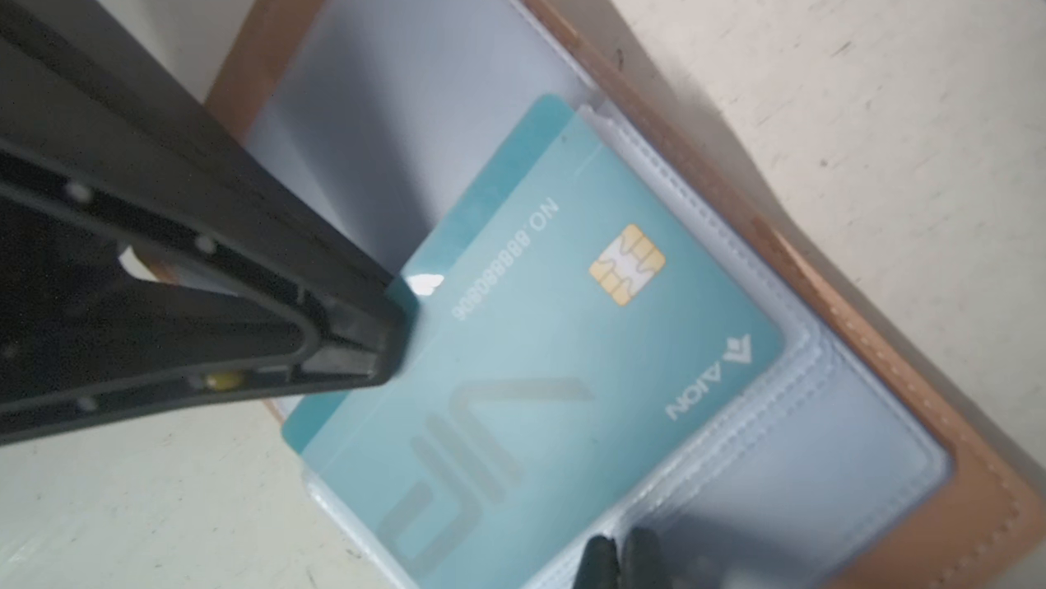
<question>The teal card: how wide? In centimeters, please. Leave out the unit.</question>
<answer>5.5</answer>
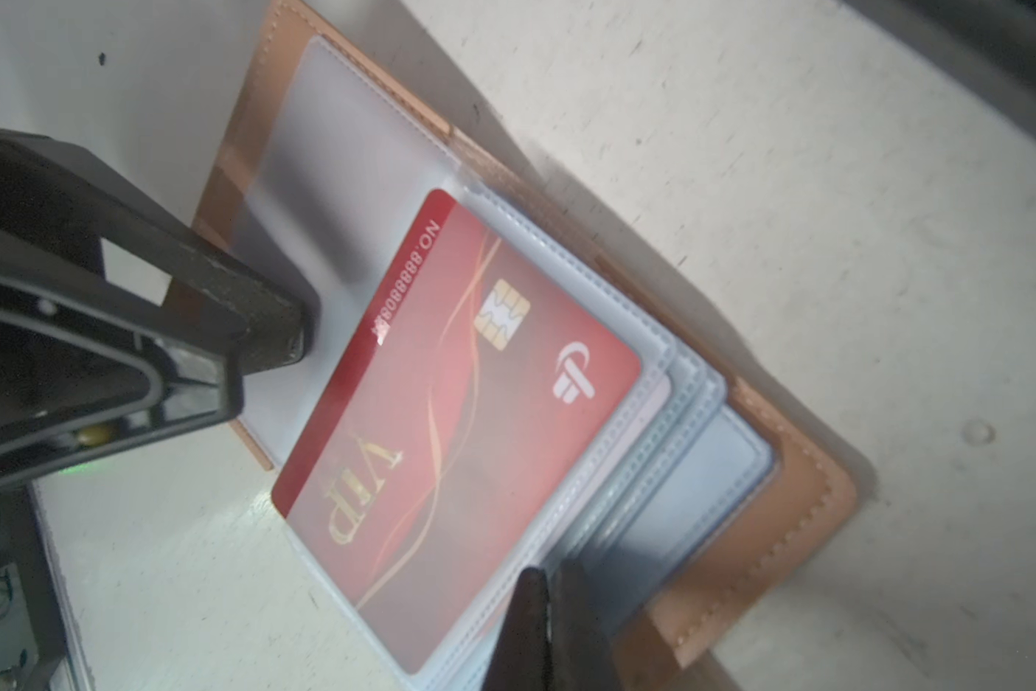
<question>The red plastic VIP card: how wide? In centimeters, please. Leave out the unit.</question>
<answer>5.4</answer>
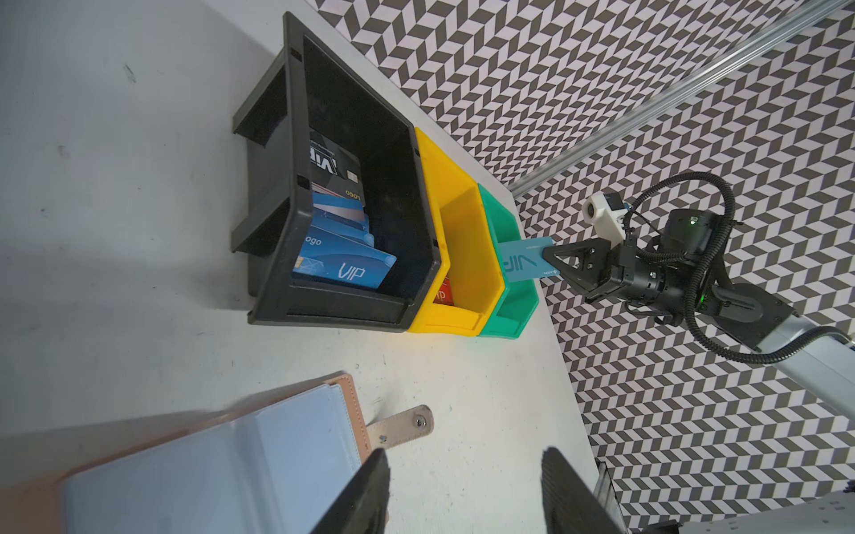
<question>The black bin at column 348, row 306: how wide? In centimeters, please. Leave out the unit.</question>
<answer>13.3</answer>
